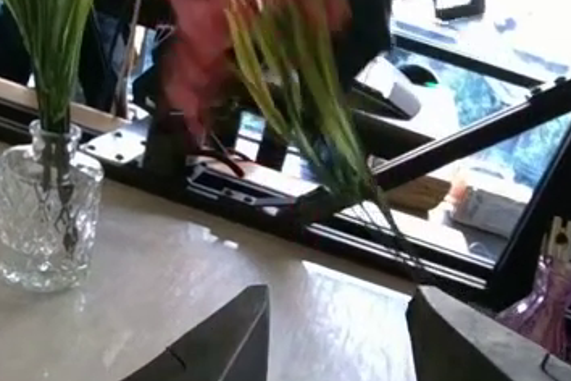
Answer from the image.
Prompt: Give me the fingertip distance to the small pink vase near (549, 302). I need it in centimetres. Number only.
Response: 34.2

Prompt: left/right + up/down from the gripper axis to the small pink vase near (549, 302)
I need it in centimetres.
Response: right: 18.4 and down: 13.6

